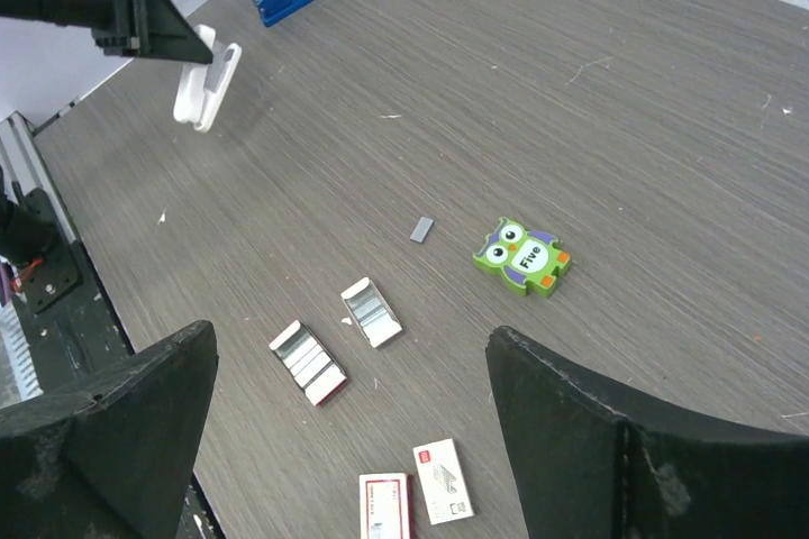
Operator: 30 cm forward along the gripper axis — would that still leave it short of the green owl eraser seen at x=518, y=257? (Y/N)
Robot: N
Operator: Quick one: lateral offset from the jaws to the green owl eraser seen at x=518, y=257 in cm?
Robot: right 13.7 cm
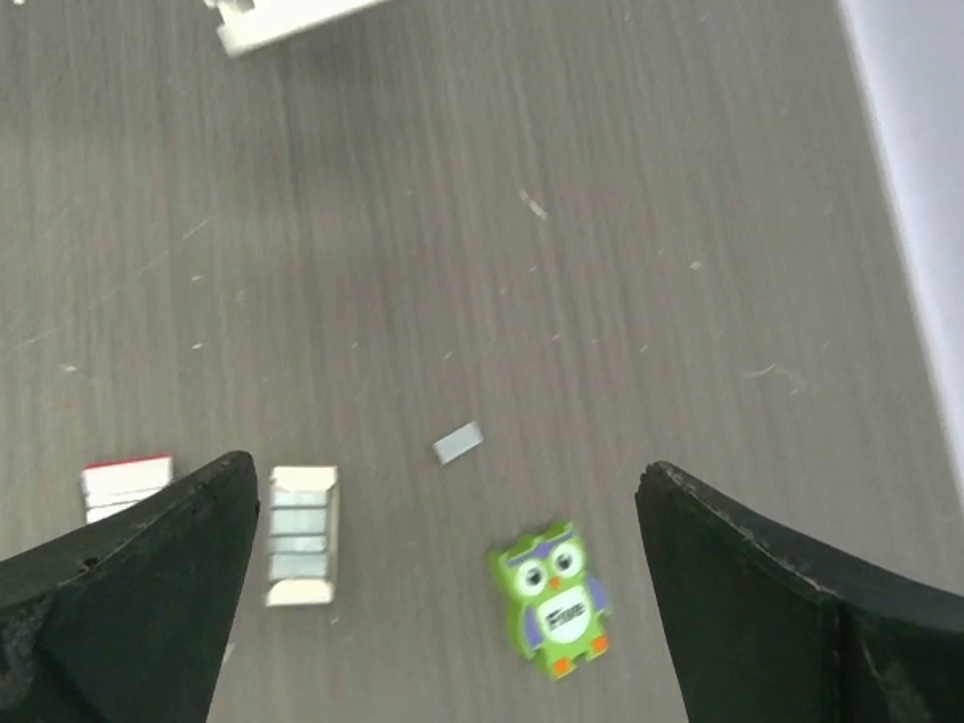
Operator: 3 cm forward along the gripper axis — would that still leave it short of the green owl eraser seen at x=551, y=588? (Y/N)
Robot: Y
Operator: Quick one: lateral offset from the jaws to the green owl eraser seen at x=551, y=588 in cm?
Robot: right 5.5 cm
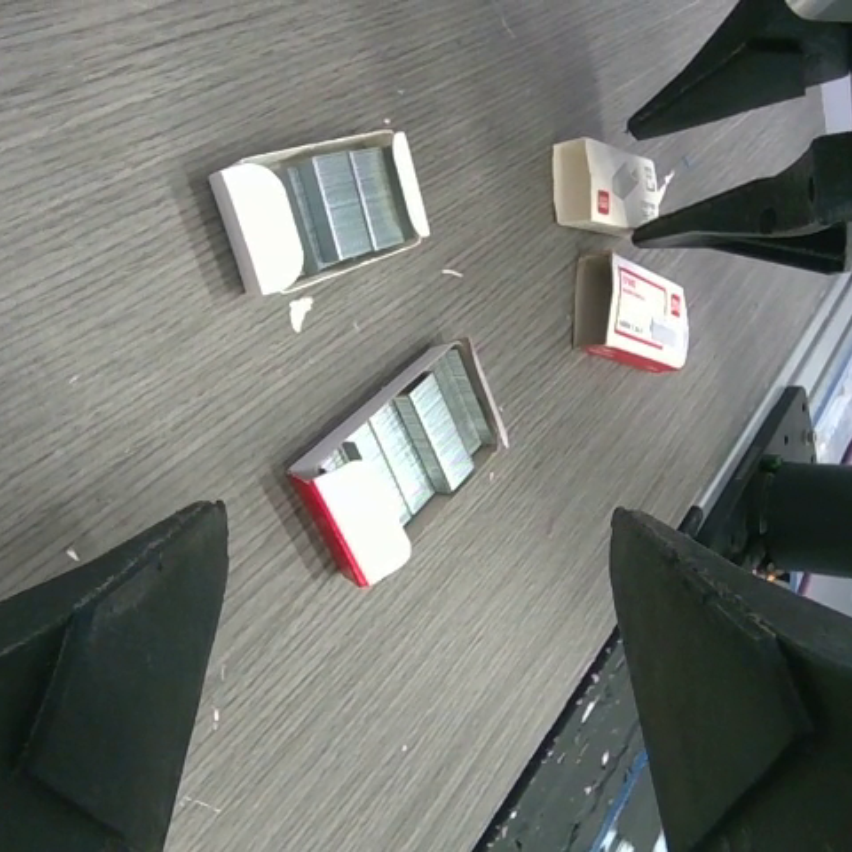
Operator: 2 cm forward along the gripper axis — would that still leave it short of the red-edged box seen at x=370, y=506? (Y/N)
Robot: Y
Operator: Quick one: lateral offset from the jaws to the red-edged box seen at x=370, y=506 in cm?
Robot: left 1.3 cm
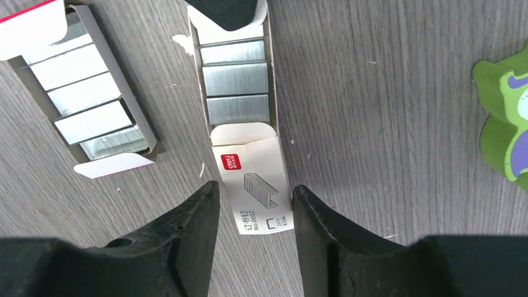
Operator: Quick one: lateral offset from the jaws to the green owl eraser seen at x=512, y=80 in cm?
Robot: right 9.9 cm
